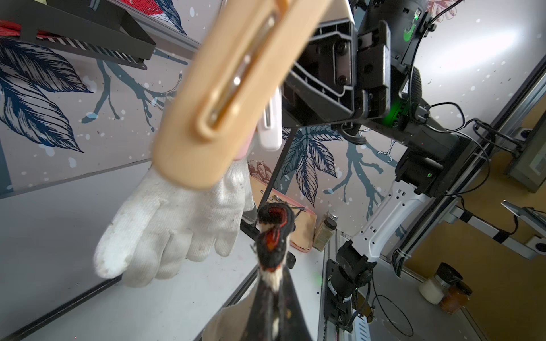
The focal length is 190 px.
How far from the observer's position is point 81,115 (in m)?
0.518

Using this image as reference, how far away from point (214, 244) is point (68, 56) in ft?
1.859

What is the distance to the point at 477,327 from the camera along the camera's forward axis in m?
0.662

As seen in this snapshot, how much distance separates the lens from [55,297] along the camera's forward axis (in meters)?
0.304

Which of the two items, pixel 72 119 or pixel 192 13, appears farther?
pixel 192 13

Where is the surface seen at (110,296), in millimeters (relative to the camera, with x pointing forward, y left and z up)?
(332, 280, -211)

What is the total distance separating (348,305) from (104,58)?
2.508 ft

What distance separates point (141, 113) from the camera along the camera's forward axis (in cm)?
67.9

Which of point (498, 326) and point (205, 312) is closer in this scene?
point (205, 312)

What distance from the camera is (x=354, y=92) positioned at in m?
0.141

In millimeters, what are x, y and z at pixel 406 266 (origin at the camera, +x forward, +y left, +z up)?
(804, -566, -392)

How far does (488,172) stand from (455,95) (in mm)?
257

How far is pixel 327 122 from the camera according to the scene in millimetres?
153

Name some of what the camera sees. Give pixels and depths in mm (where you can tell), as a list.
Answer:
- white glove (165, 224): 195 mm
- beige peg (224, 97)

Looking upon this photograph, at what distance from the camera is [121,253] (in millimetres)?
156

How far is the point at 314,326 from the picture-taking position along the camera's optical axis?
436mm

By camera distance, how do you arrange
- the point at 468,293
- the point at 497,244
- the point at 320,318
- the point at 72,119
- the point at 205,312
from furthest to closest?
the point at 497,244, the point at 468,293, the point at 72,119, the point at 320,318, the point at 205,312

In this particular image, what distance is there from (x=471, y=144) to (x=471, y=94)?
40.4 cm
